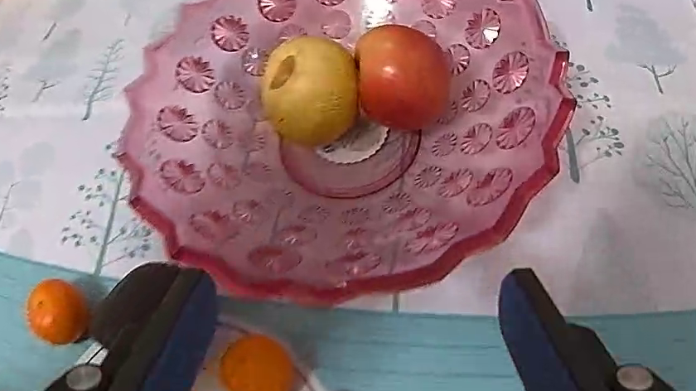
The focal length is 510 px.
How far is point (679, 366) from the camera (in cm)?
23.1
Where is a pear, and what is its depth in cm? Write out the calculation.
Pixel: (311, 90)
Edge pixels: (309, 36), (309, 147)
Apparent size = 147 - 36 = 111 px
True size: about 7.0 cm
Depth = focal length * true size / apparent size = 510 * 7.0 / 111 = 32.2 cm
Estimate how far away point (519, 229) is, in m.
0.295
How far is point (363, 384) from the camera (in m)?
0.258
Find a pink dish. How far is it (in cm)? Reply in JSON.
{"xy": [489, 202], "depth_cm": 25.4}
